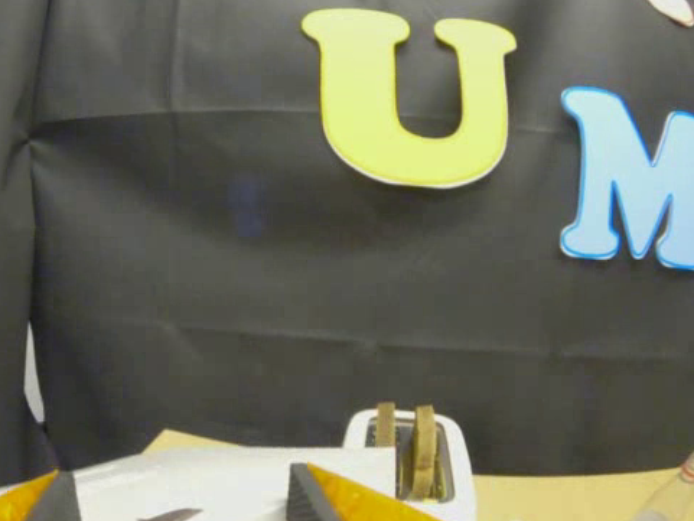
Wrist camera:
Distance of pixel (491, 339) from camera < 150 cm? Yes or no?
yes

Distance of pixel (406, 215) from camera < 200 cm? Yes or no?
yes

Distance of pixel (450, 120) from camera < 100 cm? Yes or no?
yes

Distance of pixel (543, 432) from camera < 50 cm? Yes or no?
no

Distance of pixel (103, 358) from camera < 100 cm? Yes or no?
yes

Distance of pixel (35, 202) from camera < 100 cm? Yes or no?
yes

